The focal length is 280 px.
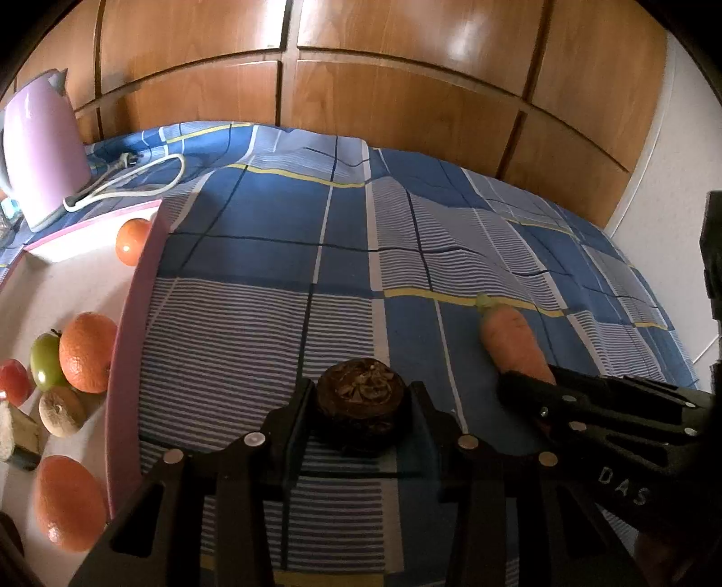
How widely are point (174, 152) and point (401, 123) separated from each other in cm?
36.8

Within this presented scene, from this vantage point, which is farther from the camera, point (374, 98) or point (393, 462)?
point (374, 98)

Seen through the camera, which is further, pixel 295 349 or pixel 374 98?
pixel 374 98

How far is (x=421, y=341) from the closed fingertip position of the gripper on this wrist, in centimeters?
4.7

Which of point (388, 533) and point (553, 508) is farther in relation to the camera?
point (388, 533)

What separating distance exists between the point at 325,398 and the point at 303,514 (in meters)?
0.048

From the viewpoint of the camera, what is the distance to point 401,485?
0.097 meters

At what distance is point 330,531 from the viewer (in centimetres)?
8.1

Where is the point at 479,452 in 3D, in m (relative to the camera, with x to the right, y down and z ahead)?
(0.036, 0.041, 0.070)

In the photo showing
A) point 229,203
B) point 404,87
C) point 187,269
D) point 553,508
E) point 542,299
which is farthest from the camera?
point 404,87

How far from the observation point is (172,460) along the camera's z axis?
0.061 metres

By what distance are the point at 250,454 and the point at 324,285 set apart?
0.120 m

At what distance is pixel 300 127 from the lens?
0.351 metres

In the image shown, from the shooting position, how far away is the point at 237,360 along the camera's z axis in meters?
0.125

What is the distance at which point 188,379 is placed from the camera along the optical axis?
0.370 ft

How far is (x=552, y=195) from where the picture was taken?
427 mm

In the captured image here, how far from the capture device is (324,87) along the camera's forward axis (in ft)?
0.995

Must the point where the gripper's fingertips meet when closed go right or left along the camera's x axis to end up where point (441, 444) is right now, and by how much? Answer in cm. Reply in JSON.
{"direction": "right", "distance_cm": 2.5}

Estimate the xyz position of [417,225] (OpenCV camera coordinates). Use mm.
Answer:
(51, -76, 225)

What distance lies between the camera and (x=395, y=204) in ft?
0.785

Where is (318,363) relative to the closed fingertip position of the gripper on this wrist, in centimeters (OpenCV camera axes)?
(-1.9, -1.1, 0.2)

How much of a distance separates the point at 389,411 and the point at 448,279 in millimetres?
124

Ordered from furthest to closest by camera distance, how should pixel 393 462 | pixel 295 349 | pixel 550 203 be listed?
pixel 550 203 → pixel 295 349 → pixel 393 462

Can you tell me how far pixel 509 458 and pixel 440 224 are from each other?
0.213 meters

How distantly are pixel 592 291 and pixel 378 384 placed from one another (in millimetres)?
289

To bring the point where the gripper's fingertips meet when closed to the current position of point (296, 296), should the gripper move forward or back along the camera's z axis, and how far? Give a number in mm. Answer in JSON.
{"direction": "forward", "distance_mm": 31}

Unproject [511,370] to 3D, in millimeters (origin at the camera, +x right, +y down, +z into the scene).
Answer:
(82, 30, 131)
